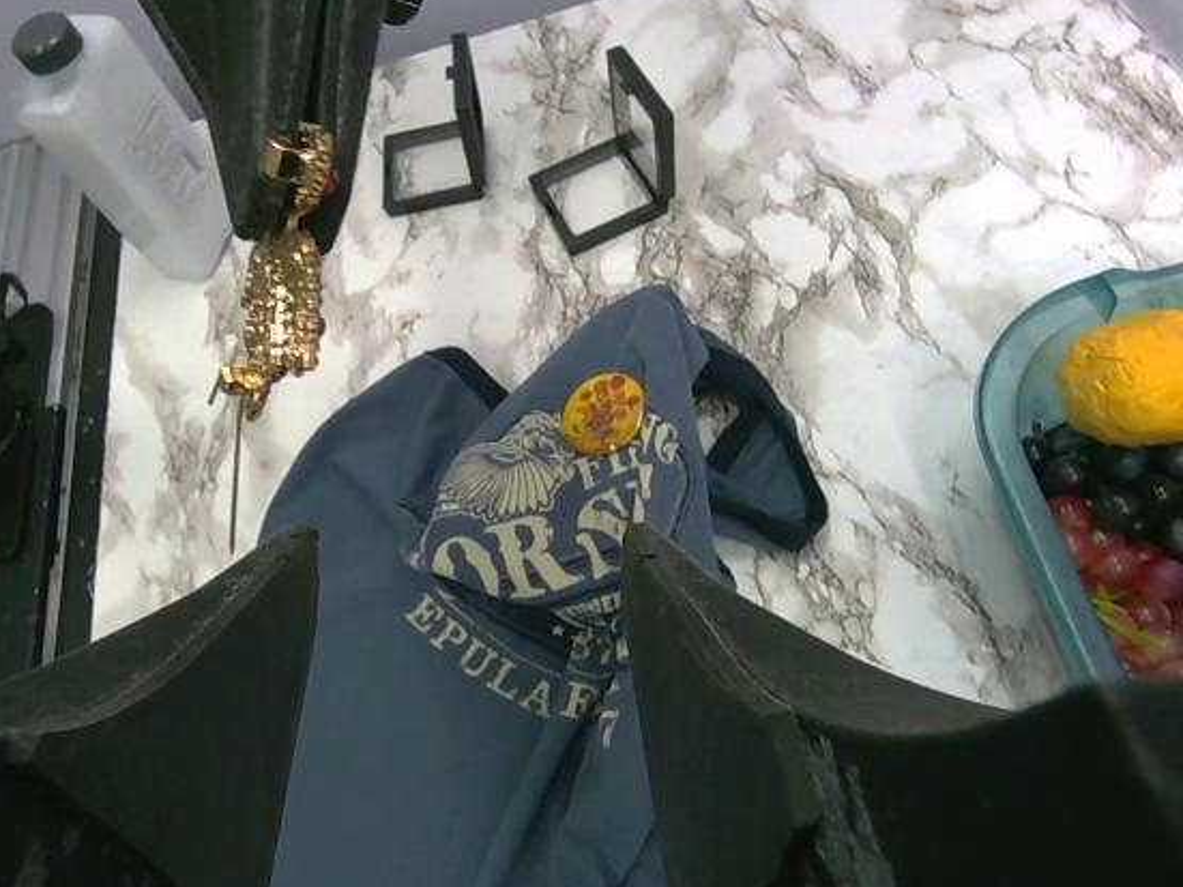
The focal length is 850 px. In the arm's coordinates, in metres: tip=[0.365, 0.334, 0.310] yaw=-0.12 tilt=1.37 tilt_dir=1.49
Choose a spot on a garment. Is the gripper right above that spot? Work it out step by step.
Garment: pixel (469, 806)
Spot straight below the gripper: (590, 743)
Offset right in the picture ≈ -0.064 m
Offset up in the picture ≈ -0.019 m
Picture right, in the arm's axes = (cos(yaw), sin(yaw)) = (cos(-0.12), sin(-0.12)) = (0.993, -0.120)
Picture up, in the arm's axes = (-sin(yaw), cos(yaw)) = (0.120, 0.993)
Move = offset right × picture right + offset up × picture up = -0.064 × (0.993, -0.120) + (-0.019) × (0.120, 0.993) = (-0.066, -0.011) m
Goal = tip + move = (0.365, 0.334) + (-0.066, -0.011) = (0.299, 0.323) m
Length of the move = √((-0.066)² + (-0.011)²) = 0.067 m
Lined up (within 0.02 m)? 0.067 ≥ 0.02, so no
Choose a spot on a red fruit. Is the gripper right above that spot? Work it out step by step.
Red fruit: pixel (1076, 510)
Spot straight below the gripper: (590, 743)
Offset right in the picture ≈ 0.219 m
Offset up in the picture ≈ 0.088 m
Picture right, in the arm's axes = (cos(yaw), sin(yaw)) = (cos(-0.12), sin(-0.12)) = (0.993, -0.120)
Picture up, in the arm's axes = (-sin(yaw), cos(yaw)) = (0.120, 0.993)
Move = offset right × picture right + offset up × picture up = 0.219 × (0.993, -0.120) + 0.088 × (0.120, 0.993) = (0.228, 0.061) m
Goal = tip + move = (0.365, 0.334) + (0.228, 0.061) = (0.593, 0.395) m
Length of the move = √(0.228² + 0.061²) = 0.236 m
Lined up (within 0.02 m)? 0.236 ≥ 0.02, so no
